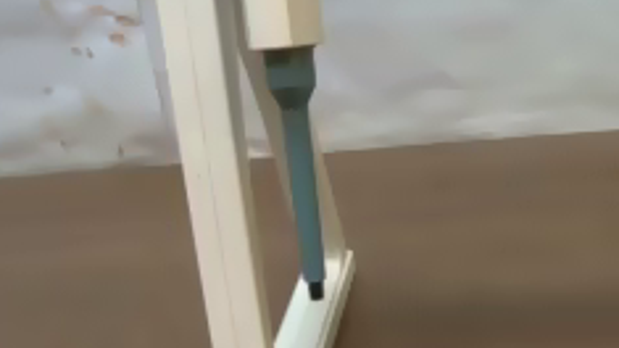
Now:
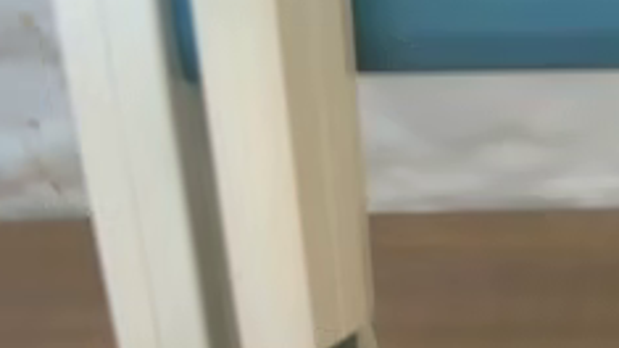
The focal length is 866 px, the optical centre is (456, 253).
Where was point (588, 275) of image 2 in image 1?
[497, 177]
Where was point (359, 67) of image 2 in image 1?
out of view
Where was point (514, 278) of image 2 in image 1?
[439, 183]
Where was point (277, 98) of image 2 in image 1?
out of view
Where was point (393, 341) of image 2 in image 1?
[345, 225]
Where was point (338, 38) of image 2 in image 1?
out of view
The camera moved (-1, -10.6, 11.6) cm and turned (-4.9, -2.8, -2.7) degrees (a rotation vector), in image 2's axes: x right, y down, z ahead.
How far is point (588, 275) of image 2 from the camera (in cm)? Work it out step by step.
In image 1: (497, 177)
Lens distortion: small
With the camera's turn undone = (497, 177) rotated by (4.9, 2.8, 2.7) degrees = (546, 104)
Parallax in y = 104 - 275 = -171 px
Pixels from centre = 104 - 253 = -149 px
Depth = (focal length * move down - pixels from centre * move ahead) / parallax = (866 * (-10.6) - (-149) * 11.6) / (-171) = (-9179.6 - (-1728.4)) / (-171) = -7451.2 / (-171) = 43.6 cm
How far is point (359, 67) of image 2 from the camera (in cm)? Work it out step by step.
In image 1: out of view, so can't triangulate
Estimated depth: about 16.1 cm
